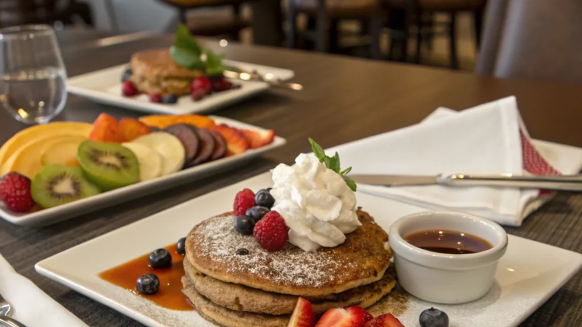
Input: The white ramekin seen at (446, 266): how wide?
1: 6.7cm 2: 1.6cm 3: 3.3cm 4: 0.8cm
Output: 1
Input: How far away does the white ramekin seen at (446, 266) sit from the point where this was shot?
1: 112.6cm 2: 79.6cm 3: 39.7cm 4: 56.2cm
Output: 4
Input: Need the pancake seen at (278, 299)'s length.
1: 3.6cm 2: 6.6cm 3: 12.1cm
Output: 3
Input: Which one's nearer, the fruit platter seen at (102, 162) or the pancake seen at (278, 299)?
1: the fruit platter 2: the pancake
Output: 2
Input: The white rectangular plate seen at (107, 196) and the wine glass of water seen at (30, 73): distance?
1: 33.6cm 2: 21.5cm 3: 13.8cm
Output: 2
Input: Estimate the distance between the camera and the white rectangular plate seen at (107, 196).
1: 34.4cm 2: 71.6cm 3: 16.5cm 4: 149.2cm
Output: 2
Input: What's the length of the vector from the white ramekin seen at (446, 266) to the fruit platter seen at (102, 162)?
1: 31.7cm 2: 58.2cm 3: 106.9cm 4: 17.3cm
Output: 1
